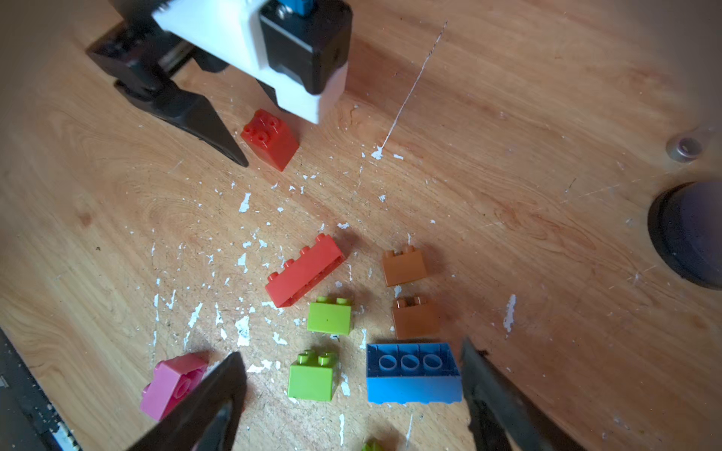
Image-frame direction for moving the blue brick at (412, 373) into line with the gripper: left or right? Return JSON.
=> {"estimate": "left"}
Does the hand show up to the right of the lime green brick at (329, 314) in the frame? Return JSON.
=> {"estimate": true}
